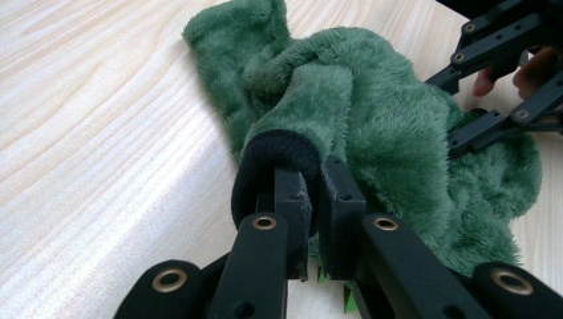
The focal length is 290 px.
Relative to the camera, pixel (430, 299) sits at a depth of 4.8 centimetres.
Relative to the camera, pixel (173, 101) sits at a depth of 18.2 centimetres.
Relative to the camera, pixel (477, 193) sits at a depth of 17.4 centimetres.
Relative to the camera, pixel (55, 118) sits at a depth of 15.8 centimetres.
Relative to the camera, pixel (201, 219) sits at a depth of 15.2 centimetres.
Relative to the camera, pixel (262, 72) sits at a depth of 17.1 centimetres.
